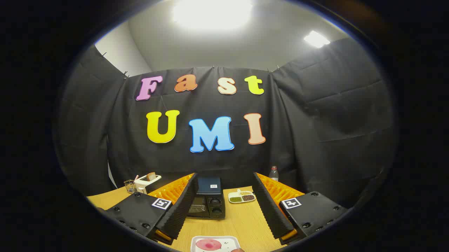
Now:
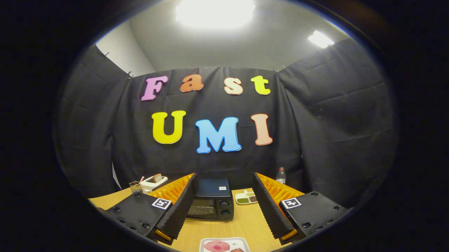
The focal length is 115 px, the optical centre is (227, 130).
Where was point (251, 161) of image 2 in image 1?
[244, 160]
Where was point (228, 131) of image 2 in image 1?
[221, 130]
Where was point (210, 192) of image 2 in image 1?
[201, 190]
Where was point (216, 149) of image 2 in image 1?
[209, 148]
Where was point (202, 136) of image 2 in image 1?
[195, 135]
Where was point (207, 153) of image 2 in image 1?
[200, 152]
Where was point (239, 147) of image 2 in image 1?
[232, 147]
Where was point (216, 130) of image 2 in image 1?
[210, 129]
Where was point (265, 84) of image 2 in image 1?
[259, 83]
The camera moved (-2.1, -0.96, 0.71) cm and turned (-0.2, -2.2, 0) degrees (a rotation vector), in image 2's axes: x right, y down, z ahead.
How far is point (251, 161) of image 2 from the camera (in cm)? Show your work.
In image 1: (244, 160)
Lens distortion: too large to triangulate
Depth ≈ 83.9 cm
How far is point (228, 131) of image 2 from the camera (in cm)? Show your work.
In image 1: (221, 130)
Lens distortion: small
With the camera's turn undone = (221, 130) rotated by (0.2, 2.2, 0) degrees = (225, 130)
Disparity in x = 225 − 228 = -3 px, too small to triangulate
Depth ≈ 88.0 cm
